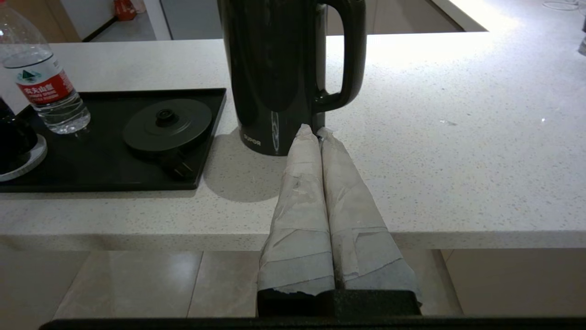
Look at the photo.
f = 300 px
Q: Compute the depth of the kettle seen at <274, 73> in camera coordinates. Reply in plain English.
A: From the viewpoint of this photo, the kettle seen at <274, 73> is 0.344 m away.
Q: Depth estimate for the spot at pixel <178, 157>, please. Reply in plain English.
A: Looking through the camera, the spot at pixel <178, 157> is about 0.408 m away.
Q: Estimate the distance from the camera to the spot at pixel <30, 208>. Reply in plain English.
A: The distance from the camera to the spot at pixel <30, 208> comes out to 0.378 m.
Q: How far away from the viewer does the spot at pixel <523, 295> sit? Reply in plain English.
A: The camera sees the spot at pixel <523, 295> at a depth of 0.771 m.
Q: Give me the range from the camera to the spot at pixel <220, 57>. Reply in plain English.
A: The camera depth at the spot at pixel <220, 57> is 0.655 m.
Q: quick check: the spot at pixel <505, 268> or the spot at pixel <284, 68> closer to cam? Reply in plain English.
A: Comparing the spot at pixel <505, 268> and the spot at pixel <284, 68>, the smaller distance from the camera belongs to the spot at pixel <284, 68>.
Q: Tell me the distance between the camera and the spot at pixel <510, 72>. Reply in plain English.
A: The spot at pixel <510, 72> has a depth from the camera of 0.573 m.
